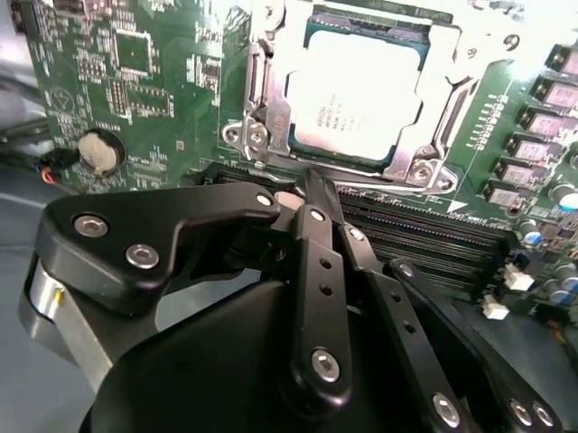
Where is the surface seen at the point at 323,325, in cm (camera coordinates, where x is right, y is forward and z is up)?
(0.7, 7.3, -2.3)

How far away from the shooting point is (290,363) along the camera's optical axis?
0.063m

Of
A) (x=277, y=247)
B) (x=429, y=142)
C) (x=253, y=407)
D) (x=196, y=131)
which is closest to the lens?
(x=253, y=407)

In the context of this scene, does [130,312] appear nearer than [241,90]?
Yes

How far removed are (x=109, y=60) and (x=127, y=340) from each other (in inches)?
5.23

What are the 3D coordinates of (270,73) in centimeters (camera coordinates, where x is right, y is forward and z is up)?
(-0.7, 13.5, 5.3)

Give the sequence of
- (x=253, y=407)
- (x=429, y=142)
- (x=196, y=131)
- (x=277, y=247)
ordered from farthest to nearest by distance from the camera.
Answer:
(x=196, y=131) → (x=429, y=142) → (x=277, y=247) → (x=253, y=407)

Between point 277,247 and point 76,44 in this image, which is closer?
point 277,247

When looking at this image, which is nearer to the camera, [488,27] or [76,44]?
[488,27]

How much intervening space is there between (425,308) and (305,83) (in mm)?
89

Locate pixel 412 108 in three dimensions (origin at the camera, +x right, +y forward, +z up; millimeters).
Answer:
(46, 132, 39)

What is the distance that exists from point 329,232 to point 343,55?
0.063m

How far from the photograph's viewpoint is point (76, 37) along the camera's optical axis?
15.0 cm

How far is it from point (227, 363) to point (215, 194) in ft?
0.168

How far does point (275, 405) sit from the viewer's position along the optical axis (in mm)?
62

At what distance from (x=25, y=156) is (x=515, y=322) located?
0.954 ft

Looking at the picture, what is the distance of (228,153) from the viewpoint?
0.166 meters

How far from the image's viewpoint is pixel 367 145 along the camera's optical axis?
0.143 m

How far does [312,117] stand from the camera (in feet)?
0.461

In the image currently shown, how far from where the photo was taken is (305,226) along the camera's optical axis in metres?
0.108

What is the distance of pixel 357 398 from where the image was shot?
0.227ft

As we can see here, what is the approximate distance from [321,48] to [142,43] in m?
0.075

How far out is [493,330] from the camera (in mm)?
175
